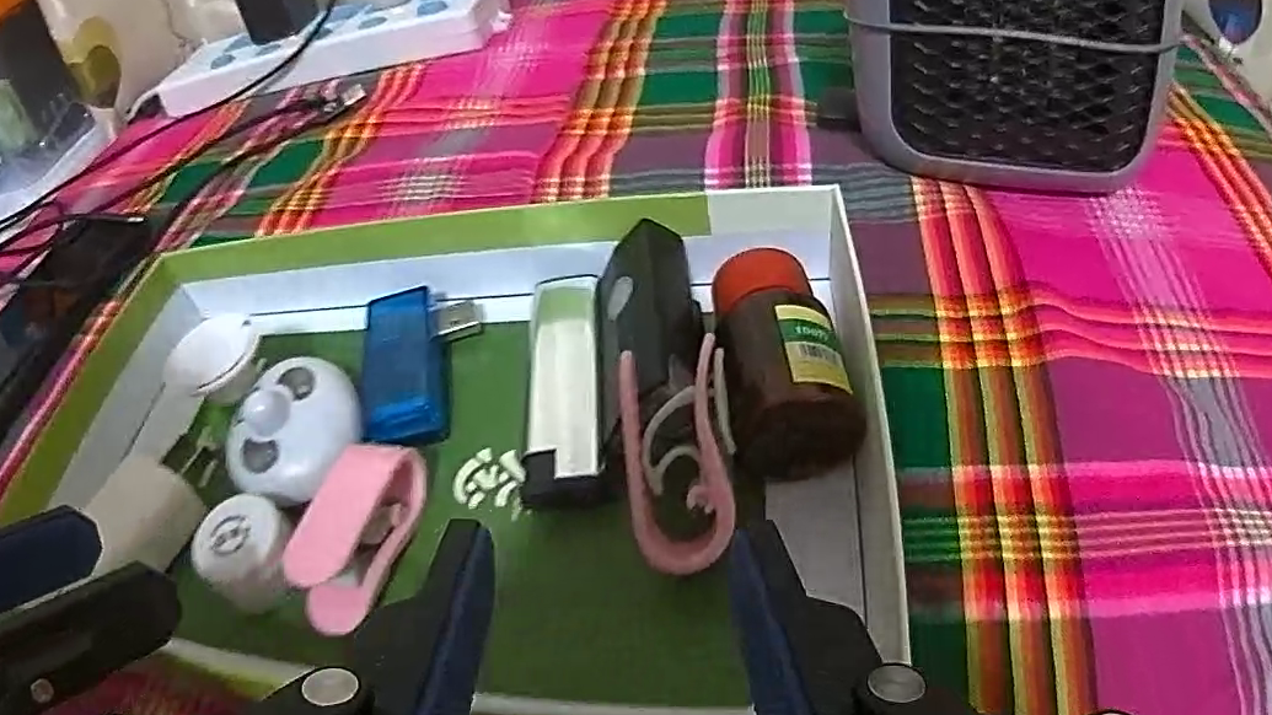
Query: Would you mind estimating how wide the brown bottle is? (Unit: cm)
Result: 2.7
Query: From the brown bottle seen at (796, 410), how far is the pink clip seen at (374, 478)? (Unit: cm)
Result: 10.0
